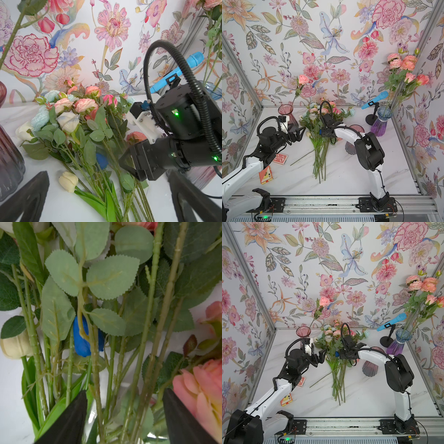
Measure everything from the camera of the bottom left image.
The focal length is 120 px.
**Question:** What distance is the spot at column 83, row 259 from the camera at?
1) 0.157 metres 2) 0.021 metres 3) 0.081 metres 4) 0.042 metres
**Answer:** 3

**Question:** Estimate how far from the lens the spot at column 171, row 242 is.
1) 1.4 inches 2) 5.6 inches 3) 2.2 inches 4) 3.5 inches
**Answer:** 4

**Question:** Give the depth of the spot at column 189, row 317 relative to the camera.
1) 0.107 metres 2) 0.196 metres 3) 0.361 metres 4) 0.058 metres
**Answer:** 1

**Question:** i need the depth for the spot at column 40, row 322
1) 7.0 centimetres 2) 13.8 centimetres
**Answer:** 2

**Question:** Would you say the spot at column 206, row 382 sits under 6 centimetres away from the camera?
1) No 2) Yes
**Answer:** 1

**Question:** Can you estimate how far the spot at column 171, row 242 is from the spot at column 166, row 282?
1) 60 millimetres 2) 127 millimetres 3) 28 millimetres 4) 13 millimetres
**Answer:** 3

